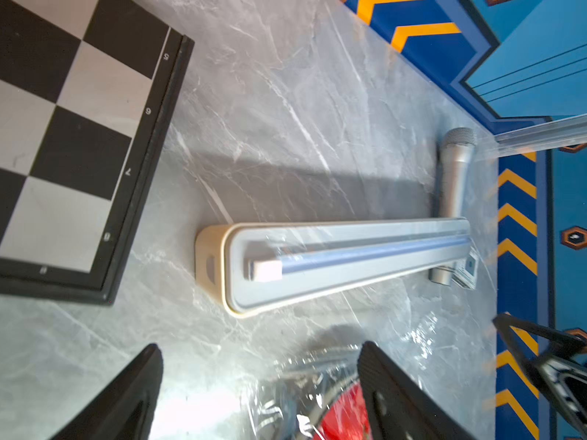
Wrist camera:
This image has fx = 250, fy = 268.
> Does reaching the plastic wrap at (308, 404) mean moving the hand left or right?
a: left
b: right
b
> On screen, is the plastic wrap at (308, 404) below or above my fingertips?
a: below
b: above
a
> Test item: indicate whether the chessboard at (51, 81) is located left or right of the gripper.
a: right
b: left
b
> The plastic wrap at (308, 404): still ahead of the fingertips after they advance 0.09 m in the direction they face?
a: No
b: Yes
a
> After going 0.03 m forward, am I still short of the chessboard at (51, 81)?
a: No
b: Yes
b
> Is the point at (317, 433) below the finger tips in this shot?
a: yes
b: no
a
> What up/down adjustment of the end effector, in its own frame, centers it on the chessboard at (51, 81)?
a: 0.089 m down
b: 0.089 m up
b
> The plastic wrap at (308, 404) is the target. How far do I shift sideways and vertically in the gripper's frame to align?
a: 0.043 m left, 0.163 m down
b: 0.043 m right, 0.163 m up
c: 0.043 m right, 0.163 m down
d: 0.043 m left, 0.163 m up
c
